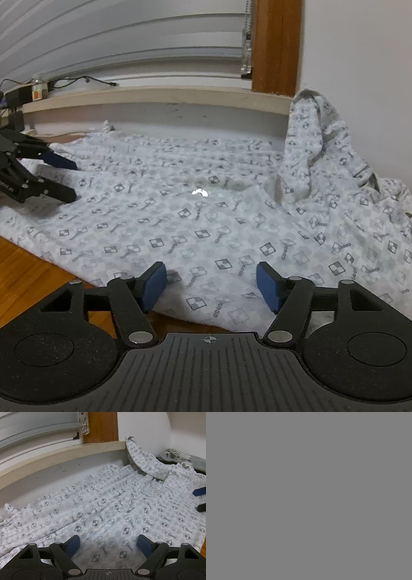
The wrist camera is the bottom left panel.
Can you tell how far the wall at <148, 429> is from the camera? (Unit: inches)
approximately 19.3 inches
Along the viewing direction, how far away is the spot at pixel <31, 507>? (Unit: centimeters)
approximately 22.1 centimeters
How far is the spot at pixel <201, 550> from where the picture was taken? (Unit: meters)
approximately 0.119 meters
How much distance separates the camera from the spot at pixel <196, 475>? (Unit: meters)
approximately 0.341 meters
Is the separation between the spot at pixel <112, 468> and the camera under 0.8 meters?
yep
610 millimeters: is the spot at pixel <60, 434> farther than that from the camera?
nope
